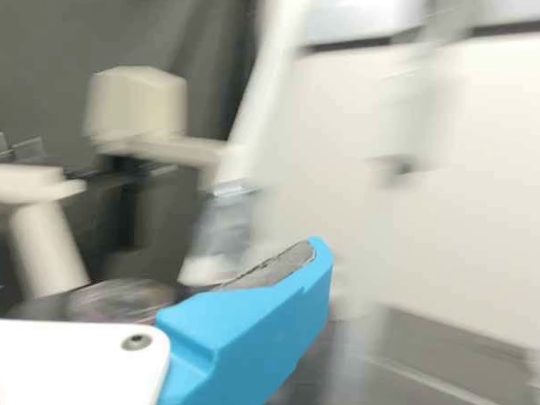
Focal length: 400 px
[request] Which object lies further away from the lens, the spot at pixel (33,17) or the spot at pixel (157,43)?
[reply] The spot at pixel (157,43) is further.
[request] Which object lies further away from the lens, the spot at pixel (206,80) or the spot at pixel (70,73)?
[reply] The spot at pixel (206,80) is further.
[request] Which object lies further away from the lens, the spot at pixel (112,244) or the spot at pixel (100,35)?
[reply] The spot at pixel (100,35) is further.
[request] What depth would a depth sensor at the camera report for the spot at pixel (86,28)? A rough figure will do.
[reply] 846 mm from the camera.
